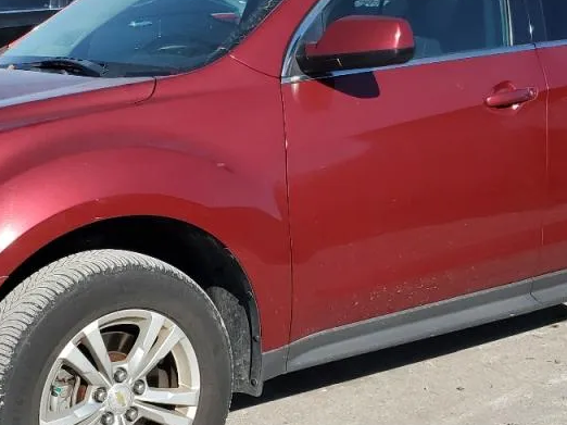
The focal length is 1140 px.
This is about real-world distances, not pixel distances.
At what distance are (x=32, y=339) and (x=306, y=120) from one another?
3.81 feet

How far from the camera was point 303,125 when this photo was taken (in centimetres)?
360

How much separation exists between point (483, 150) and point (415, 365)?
1.12 metres

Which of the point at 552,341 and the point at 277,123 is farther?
the point at 552,341

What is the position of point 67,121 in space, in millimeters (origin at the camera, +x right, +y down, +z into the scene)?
(-611, -258, 3213)

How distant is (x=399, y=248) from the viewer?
386 cm

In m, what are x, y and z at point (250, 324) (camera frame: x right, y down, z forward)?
(-0.11, 0.35, 3.60)

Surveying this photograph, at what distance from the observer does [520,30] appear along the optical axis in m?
4.28

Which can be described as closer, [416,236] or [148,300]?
[148,300]

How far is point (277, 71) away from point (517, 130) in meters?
1.03

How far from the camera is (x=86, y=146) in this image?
3167 mm

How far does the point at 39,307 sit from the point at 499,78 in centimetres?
196

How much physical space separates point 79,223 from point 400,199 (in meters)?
1.19

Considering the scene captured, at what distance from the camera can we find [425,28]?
4.06 meters

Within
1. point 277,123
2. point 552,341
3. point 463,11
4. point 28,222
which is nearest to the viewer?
point 28,222

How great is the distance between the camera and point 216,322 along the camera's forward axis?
3367 mm

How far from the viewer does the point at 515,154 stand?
13.6 ft

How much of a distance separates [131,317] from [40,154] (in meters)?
0.52

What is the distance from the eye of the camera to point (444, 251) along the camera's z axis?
400cm

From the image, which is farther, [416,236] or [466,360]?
[466,360]

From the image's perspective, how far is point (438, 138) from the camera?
3926mm

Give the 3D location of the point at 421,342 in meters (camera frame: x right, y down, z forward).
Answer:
(0.61, 0.58, 5.08)

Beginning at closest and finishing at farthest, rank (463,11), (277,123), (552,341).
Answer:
(277,123) → (463,11) → (552,341)
